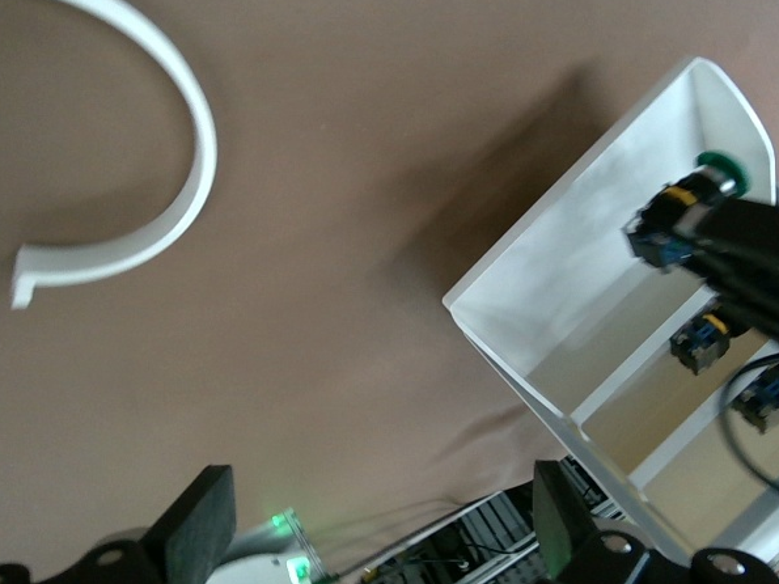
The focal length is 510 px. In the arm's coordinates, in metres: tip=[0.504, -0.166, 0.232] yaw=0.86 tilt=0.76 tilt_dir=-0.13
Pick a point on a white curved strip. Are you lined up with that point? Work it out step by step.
White curved strip: pixel (43, 266)
Going straight down, the gripper lands at: (232, 173)
Error right in the image ≈ -0.115 m
Error up in the image ≈ -0.021 m
Image right, in the arm's axes = (cos(yaw), sin(yaw)) = (cos(0.86), sin(0.86)) = (0.652, 0.758)
Image up, in the arm's axes = (-sin(yaw), cos(yaw)) = (-0.758, 0.652)
Move = error right · image right + error up · image up = -0.115 · (0.652, 0.758) + (-0.021) · (-0.758, 0.652) = (-0.059, -0.101) m
New position = tip + move = (0.504, -0.166) + (-0.059, -0.101) = (0.445, -0.267) m
Distance to move = √((-0.059)² + (-0.101)²) = 0.117 m
Lined up (within 0.02 m)? 0.117 ≥ 0.02, so no
